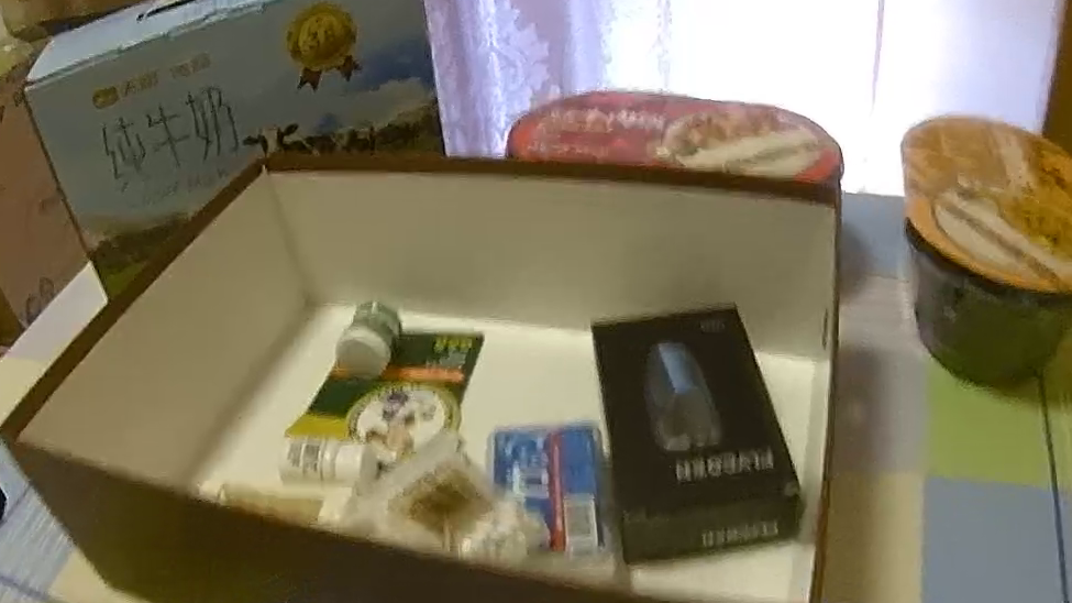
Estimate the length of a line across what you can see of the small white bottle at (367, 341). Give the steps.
Actual size ≈ 4.6 cm
Endpoints: (355, 379), (380, 304)
Apparent size = √((380 - 355)² + (379 - 304)²) = 79 px
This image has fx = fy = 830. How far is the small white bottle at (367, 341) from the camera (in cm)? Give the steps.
Distance = focal length × actual size / apparent size = 830 × 4.6 / 79 = 48.3 cm
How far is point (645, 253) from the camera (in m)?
0.423
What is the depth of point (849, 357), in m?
0.446
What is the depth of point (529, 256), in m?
0.450
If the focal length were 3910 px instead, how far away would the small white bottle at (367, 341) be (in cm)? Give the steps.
Distance = focal length × actual size / apparent size = 3910 × 4.6 / 79 = 227.7 cm
